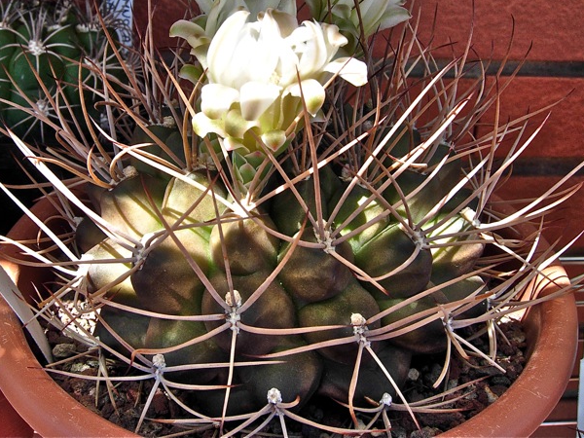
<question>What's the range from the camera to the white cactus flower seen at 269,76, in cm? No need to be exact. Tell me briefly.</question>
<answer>The white cactus flower seen at 269,76 sits 31 cm from the camera.</answer>
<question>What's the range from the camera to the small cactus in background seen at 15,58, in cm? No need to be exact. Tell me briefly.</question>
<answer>The small cactus in background seen at 15,58 sits 43 cm from the camera.</answer>
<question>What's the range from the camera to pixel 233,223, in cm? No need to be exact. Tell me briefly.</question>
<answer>Pixel 233,223 sits 33 cm from the camera.</answer>
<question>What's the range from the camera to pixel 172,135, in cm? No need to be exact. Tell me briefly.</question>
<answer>Pixel 172,135 sits 37 cm from the camera.</answer>
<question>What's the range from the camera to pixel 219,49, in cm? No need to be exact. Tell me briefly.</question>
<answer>Pixel 219,49 sits 31 cm from the camera.</answer>
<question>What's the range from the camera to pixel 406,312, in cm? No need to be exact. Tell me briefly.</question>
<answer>Pixel 406,312 sits 35 cm from the camera.</answer>
